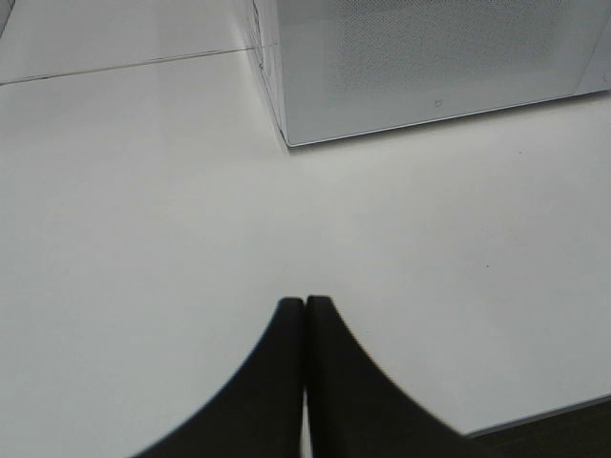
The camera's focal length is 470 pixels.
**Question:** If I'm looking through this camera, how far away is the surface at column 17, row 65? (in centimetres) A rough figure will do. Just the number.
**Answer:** 65

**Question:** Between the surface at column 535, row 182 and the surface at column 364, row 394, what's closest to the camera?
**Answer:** surface at column 364, row 394

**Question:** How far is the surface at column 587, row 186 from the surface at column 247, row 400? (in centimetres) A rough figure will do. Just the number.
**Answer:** 49

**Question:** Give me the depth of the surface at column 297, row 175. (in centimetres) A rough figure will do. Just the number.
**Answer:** 49

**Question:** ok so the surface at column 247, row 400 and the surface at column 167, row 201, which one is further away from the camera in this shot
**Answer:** surface at column 167, row 201

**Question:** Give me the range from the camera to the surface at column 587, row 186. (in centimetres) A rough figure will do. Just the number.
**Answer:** 46

